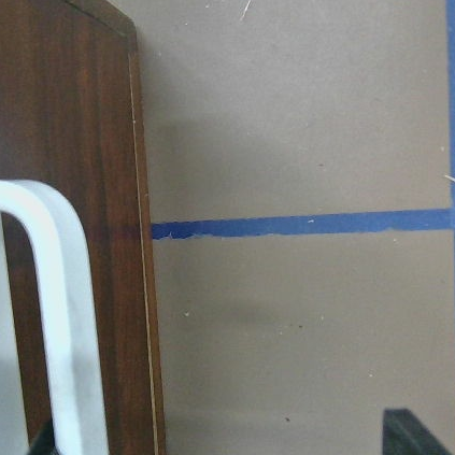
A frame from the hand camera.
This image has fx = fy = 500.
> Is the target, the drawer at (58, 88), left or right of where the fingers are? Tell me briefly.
I'm going with left.
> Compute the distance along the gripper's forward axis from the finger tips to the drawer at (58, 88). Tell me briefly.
Still 5.4 cm.
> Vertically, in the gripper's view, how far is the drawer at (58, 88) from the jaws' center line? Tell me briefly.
Go 11.6 cm up.
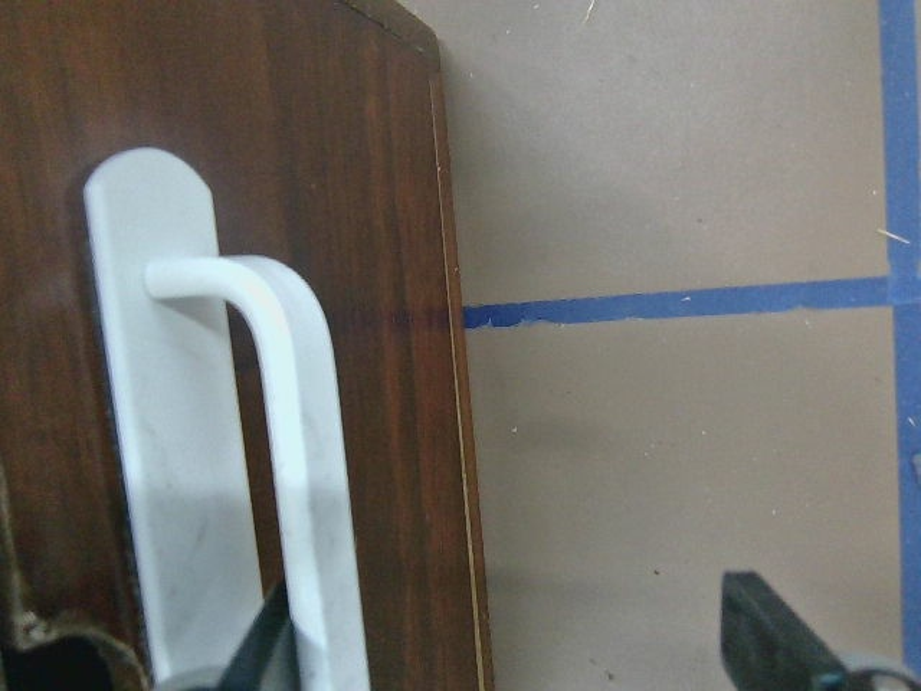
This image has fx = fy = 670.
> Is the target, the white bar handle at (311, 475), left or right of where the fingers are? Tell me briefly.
I'm going with left.
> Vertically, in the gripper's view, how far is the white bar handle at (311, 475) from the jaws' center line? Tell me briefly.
Go 3.9 cm up.
